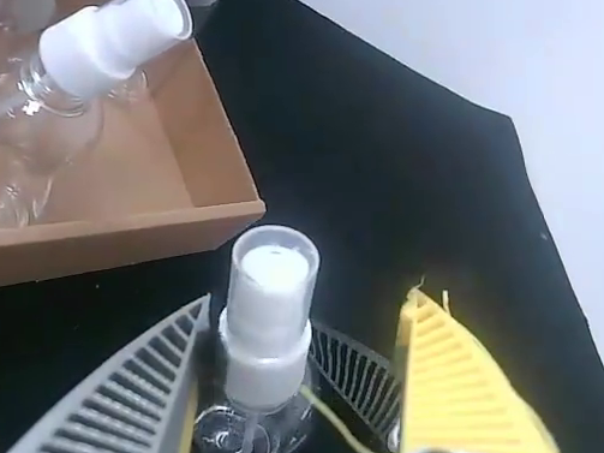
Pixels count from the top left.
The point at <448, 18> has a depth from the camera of 84.7 cm.
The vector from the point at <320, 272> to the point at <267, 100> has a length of 14.6 cm.
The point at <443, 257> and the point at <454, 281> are 2.3 cm apart.
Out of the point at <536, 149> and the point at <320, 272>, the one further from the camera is the point at <536, 149>.
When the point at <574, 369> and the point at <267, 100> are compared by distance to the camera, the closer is the point at <267, 100>.
